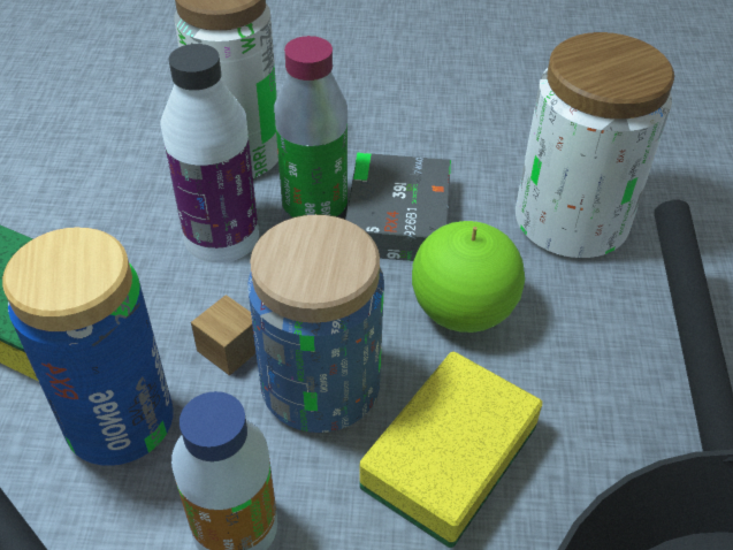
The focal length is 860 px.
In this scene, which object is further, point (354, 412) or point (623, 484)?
point (354, 412)

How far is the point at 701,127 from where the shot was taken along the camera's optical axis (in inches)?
28.37

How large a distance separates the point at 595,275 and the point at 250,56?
283 mm

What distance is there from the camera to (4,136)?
2.294 ft

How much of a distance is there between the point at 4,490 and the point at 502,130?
1.507ft

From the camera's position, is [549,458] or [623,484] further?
[549,458]

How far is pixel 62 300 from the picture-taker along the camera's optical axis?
0.401 meters

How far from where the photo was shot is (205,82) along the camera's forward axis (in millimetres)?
512

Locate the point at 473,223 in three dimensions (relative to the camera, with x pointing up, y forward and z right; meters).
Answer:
(0.033, 0.546, 0.068)

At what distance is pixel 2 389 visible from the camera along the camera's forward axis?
0.532 metres

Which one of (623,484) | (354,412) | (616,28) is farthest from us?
(616,28)

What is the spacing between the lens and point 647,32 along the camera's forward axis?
0.818m

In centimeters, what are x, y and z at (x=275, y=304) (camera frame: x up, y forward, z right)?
(-1.5, 43.6, -4.6)

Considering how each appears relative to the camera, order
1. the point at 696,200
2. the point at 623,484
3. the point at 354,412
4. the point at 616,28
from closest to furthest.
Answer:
the point at 623,484 < the point at 354,412 < the point at 696,200 < the point at 616,28

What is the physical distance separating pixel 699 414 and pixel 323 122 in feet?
0.937

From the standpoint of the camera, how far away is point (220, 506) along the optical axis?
1.344ft

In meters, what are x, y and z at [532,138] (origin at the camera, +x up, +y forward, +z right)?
(0.092, 0.578, 0.111)

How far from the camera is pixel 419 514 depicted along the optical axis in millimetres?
462

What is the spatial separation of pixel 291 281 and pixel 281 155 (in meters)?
0.169

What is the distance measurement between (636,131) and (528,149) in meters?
0.082

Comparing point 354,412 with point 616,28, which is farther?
point 616,28

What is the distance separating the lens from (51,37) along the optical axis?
0.798 metres

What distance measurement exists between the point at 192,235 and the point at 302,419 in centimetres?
16.7
